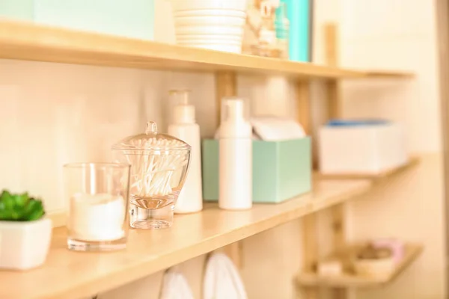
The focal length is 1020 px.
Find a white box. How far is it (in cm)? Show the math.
Location: (361, 149)
Edge pixels: (319, 151), (405, 146)
Size in the image = √((405 - 319)² + (151 - 146)²) = 86 px
Physical size ≈ 17.4 cm
Distance from the camera = focal length × physical size / size in the image = 1020 × 17.4 / 86 = 206.4 cm
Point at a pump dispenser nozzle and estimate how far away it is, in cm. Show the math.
Location: (182, 107)
Edge pixels: (176, 90), (186, 122)
Size in the image = √((186 - 176)² + (122 - 90)²) = 34 px
Physical size ≈ 4.9 cm
Distance from the camera = focal length × physical size / size in the image = 1020 × 4.9 / 34 = 147.0 cm
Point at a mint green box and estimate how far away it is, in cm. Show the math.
Location: (267, 170)
Edge pixels: (203, 171), (311, 168)
Size in the image = √((311 - 203)² + (171 - 168)²) = 108 px
Physical size ≈ 17.1 cm
Distance from the camera = focal length × physical size / size in the image = 1020 × 17.1 / 108 = 161.5 cm
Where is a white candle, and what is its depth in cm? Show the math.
Location: (96, 217)
Edge pixels: (70, 214), (124, 219)
Size in the image = √((124 - 70)² + (219 - 214)²) = 54 px
Physical size ≈ 6.5 cm
Distance from the camera = focal length × physical size / size in the image = 1020 × 6.5 / 54 = 122.8 cm
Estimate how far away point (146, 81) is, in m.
1.534
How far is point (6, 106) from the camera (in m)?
1.275
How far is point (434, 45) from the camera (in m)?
2.319
